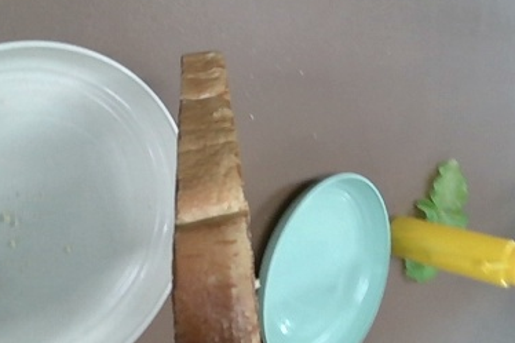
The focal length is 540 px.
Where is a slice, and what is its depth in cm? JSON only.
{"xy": [212, 238], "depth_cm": 12.2}
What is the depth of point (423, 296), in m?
0.747
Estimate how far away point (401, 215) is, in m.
0.664
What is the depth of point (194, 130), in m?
0.160
